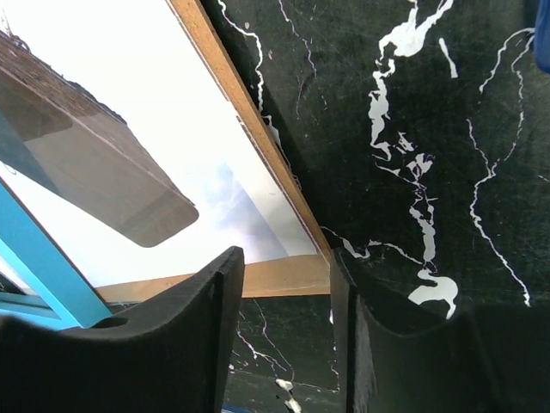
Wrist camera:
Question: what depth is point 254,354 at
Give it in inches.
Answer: 9.7

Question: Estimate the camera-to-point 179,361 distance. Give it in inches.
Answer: 2.7

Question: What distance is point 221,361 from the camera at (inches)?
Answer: 4.0

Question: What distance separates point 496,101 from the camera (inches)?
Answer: 3.9

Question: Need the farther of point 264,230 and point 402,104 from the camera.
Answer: point 264,230

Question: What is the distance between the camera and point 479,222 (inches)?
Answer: 4.8

